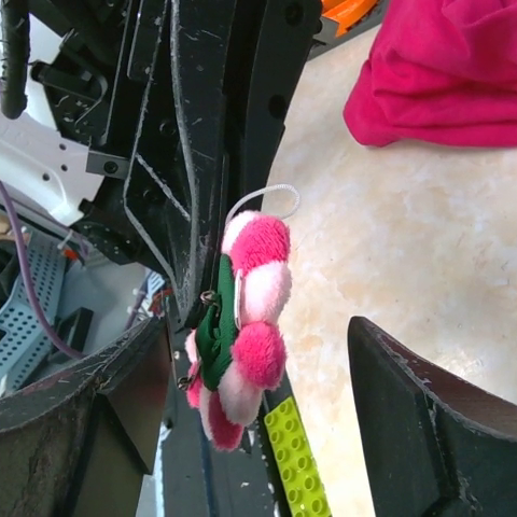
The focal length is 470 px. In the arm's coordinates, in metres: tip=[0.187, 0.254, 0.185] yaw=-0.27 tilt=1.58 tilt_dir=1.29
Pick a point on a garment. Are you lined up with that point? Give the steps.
Garment: pixel (491, 72)
Spot straight below the gripper: (256, 325)
Offset right in the picture ≈ 0.098 m
Offset up in the picture ≈ 0.212 m
Picture right, in the arm's axes = (cos(yaw), sin(yaw)) = (cos(-0.27), sin(-0.27)) = (0.964, -0.267)
Picture up, in the arm's axes = (-sin(yaw), cos(yaw)) = (0.267, 0.964)
Move = offset right · picture right + offset up · picture up = 0.098 · (0.964, -0.267) + 0.212 · (0.267, 0.964) = (0.151, 0.178) m
Goal = tip + move = (0.187, 0.254) + (0.151, 0.178) = (0.338, 0.432) m
Distance to move = √(0.151² + 0.178²) = 0.233 m
Lined up (within 0.02 m)? 0.233 ≥ 0.02, so no
